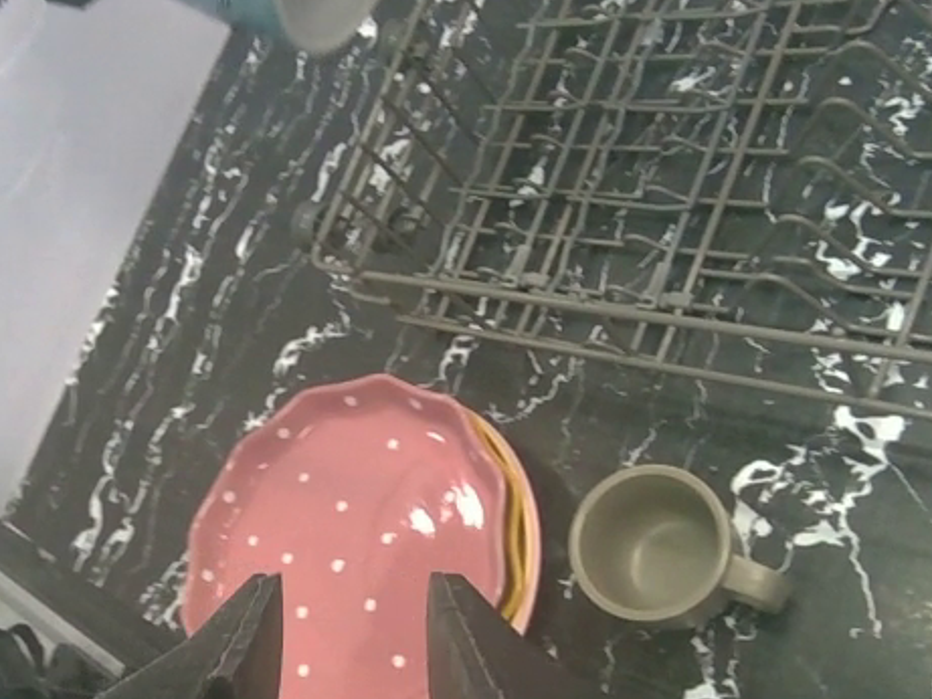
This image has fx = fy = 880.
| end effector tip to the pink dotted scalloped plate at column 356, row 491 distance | 319 millimetres. |
